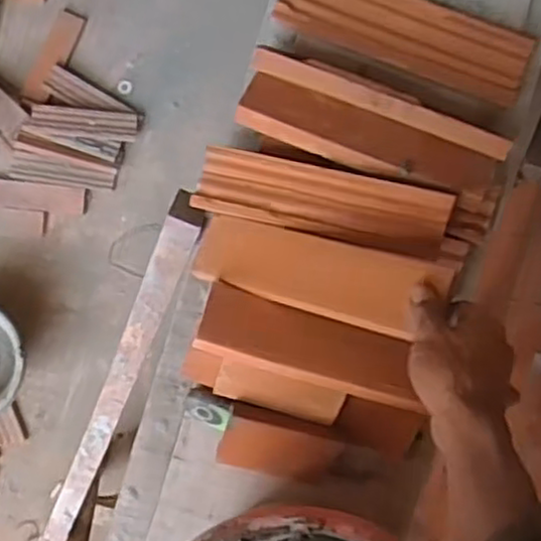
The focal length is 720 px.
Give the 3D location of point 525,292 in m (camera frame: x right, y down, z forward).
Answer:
(0.436, 0.038, 1.213)

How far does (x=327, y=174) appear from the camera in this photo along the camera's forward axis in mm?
628

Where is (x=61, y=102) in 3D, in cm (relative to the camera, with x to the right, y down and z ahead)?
(-47.5, -38.4, 163.8)

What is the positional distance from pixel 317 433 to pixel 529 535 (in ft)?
0.962

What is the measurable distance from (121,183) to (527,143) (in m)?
0.939

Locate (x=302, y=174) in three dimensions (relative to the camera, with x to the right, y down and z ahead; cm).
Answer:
(2.9, -8.5, 63.1)

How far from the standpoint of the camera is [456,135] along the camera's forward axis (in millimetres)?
623

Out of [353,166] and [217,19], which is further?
[217,19]

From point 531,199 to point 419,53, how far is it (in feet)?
2.413

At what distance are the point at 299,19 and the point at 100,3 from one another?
1114 millimetres

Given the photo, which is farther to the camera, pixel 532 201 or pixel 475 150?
pixel 532 201

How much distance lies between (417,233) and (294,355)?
0.149m

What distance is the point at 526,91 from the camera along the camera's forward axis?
666 millimetres

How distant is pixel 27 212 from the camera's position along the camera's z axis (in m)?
1.625

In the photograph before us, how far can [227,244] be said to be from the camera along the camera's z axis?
0.621m

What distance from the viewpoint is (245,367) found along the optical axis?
0.617 meters

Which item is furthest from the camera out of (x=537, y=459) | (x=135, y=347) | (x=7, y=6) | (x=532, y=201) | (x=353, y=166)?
(x=7, y=6)

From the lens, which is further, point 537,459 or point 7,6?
point 7,6

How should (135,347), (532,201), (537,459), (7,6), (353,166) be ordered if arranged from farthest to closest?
(7,6) → (532,201) → (537,459) → (135,347) → (353,166)

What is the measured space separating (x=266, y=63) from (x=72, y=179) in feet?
3.586

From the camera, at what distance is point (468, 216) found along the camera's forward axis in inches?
26.16

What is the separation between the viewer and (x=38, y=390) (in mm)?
1667

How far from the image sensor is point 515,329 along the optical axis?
1.192 metres
